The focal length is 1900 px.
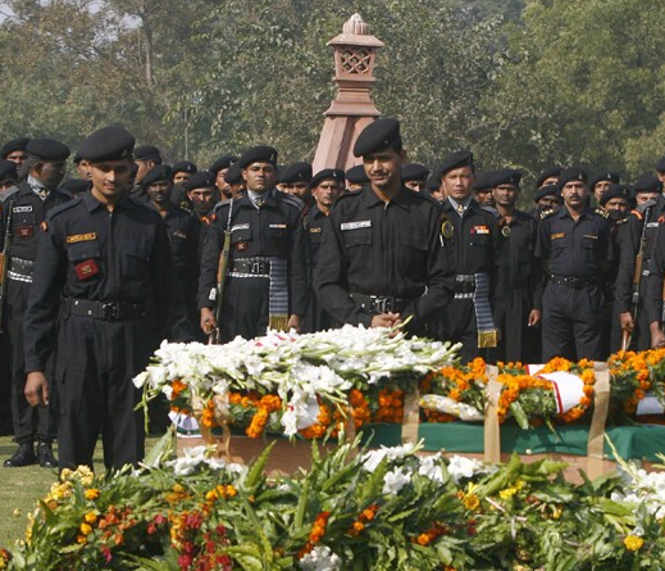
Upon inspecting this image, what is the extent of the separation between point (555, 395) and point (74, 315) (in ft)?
10.0

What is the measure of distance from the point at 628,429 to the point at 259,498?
1750 mm

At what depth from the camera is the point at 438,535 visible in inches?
267

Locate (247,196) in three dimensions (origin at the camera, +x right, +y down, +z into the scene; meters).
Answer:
(-0.69, -0.72, 15.42)

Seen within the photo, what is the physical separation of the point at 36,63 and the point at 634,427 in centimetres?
5075

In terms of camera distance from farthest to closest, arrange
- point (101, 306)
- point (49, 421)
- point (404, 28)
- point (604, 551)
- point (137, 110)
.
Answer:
point (137, 110) > point (404, 28) > point (49, 421) > point (101, 306) > point (604, 551)

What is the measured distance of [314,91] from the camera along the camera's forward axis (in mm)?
41051

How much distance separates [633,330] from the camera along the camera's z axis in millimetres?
16849

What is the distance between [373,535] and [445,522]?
0.29 m

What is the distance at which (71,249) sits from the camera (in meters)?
9.70

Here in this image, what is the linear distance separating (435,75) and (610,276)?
23930 mm

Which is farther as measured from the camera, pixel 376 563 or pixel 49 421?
pixel 49 421

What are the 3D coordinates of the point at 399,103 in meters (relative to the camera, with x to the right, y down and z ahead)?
(1.43, -3.91, 40.76)

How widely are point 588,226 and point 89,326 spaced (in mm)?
8469

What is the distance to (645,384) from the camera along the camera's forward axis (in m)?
7.95

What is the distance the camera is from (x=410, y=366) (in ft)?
24.9

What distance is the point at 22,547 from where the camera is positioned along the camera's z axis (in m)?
7.48

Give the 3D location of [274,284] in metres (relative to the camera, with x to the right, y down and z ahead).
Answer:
(-0.47, -0.01, 15.36)

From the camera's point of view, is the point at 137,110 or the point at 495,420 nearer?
the point at 495,420

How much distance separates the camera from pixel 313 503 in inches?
265

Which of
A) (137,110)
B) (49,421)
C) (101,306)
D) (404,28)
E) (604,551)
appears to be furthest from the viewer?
(137,110)

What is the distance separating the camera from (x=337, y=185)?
1799cm
